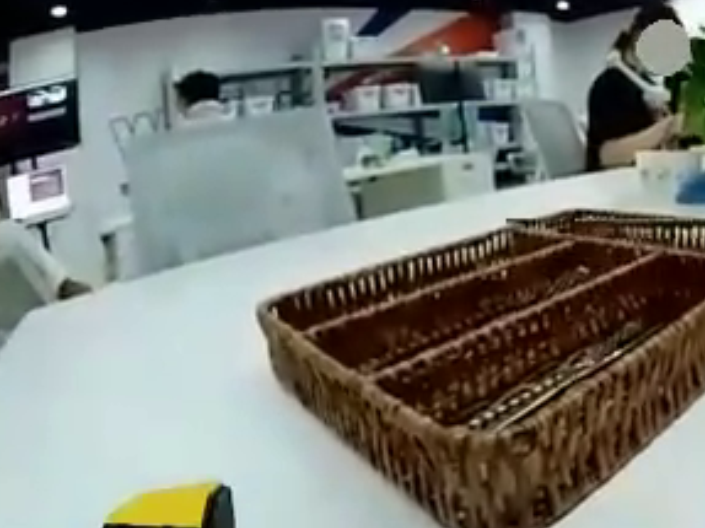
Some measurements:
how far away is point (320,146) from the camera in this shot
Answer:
~109.9 cm.
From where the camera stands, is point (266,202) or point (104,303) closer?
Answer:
Point (104,303).
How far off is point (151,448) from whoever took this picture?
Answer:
~29.7 cm.
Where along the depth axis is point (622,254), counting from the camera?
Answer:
~37.0 cm.
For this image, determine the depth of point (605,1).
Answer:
~475.5 cm.
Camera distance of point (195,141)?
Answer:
~103.8 cm.
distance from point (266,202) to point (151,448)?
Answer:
~79.0 cm.
